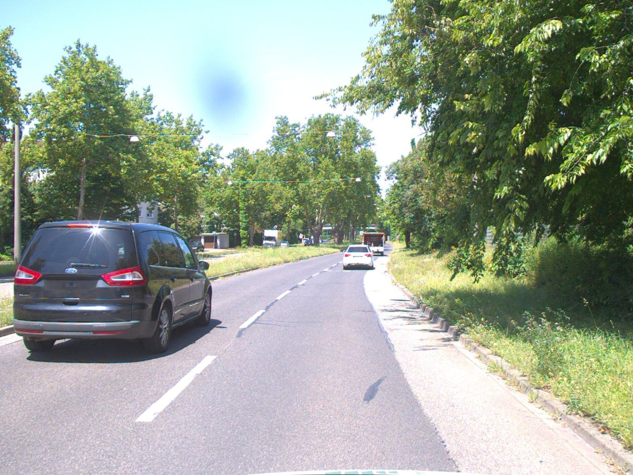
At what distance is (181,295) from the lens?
9592 millimetres

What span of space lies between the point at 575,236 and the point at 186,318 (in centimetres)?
926

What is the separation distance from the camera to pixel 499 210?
10743 millimetres

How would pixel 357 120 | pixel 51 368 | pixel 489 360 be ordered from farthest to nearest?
1. pixel 357 120
2. pixel 489 360
3. pixel 51 368

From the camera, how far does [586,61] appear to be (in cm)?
737

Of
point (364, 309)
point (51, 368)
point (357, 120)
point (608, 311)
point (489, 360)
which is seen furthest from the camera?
point (364, 309)

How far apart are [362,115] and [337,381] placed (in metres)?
8.23

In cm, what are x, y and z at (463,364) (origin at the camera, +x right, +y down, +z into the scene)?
(192, 158, 831)

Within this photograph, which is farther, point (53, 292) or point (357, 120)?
point (357, 120)

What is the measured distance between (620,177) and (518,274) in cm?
1119

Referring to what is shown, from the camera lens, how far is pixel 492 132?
8.46 m

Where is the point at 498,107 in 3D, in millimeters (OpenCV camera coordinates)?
(2290, -1561, 7946)

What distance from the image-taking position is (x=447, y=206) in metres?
41.2

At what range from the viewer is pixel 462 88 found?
893cm

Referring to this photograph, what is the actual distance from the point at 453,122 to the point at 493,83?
8.96ft

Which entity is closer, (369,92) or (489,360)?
(489,360)

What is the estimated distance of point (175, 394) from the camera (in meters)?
6.51

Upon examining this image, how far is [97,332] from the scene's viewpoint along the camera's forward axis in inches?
284

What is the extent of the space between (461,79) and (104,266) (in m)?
5.03

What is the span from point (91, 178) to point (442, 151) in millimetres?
43184

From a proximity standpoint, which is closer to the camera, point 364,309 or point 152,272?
point 152,272

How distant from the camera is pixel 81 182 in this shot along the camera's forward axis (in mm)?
44739

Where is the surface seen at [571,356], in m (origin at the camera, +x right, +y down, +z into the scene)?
(2.51, 1.12, 6.19)
